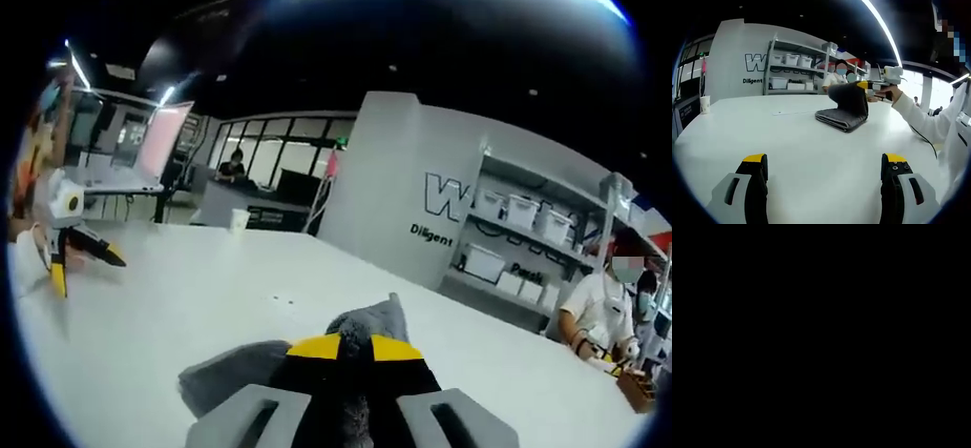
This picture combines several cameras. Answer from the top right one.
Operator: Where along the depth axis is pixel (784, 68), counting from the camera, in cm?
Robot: 241.1 centimetres
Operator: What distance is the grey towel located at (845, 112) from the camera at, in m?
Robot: 0.419 metres
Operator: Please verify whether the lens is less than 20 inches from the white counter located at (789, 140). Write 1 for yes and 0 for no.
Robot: 1
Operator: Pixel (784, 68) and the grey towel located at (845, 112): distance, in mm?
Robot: 2621 millimetres
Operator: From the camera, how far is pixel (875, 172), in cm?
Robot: 13.9 centimetres
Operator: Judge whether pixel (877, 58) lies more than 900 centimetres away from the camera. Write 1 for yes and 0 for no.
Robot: 0
